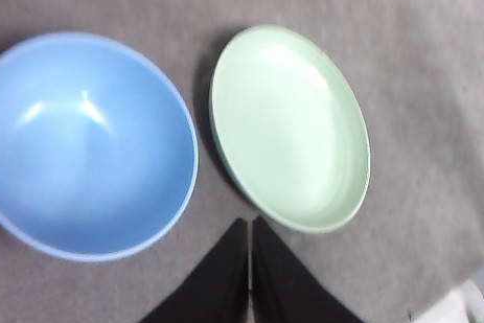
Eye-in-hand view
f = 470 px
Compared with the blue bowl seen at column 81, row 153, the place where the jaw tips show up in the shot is lower.
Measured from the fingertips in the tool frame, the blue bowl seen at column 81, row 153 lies 12cm to the left, 6cm down and 19cm forward.
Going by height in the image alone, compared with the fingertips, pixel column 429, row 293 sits lower.
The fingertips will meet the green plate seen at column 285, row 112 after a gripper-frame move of 3cm to the right, 9cm down and 33cm forward.
